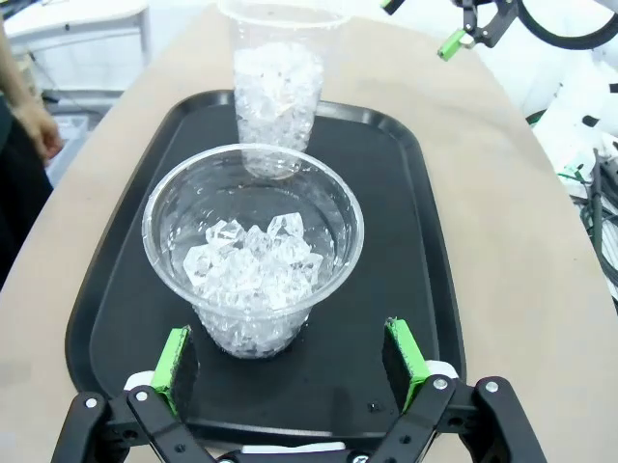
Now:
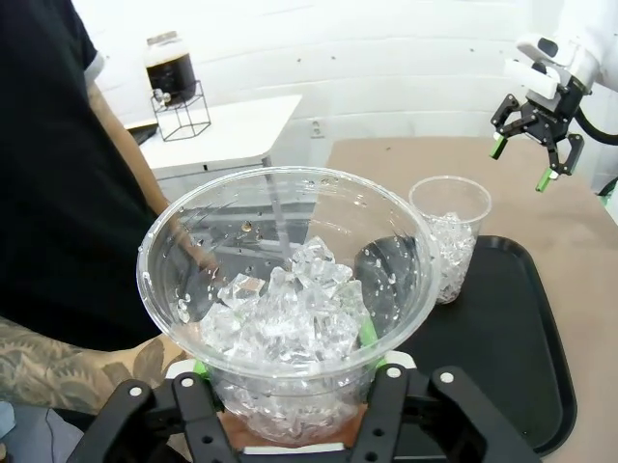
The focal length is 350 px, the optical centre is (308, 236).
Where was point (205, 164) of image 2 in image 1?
[67, 24]
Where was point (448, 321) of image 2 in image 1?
hidden
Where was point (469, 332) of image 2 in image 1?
hidden
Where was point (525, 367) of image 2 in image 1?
[384, 291]
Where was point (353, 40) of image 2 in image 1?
out of view
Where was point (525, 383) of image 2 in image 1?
[381, 315]
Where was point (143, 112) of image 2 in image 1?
out of view
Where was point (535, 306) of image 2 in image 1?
[413, 205]
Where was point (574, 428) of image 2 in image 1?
hidden
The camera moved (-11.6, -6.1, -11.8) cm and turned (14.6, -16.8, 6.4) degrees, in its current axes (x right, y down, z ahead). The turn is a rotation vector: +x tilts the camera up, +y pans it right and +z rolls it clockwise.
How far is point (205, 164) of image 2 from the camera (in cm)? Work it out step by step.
In image 1: (67, 24)
Lens distortion: too large to triangulate
Depth by eye: about 91.0 cm
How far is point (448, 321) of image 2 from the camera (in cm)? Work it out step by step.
In image 1: hidden, so can't triangulate
Depth by eye: about 39.3 cm
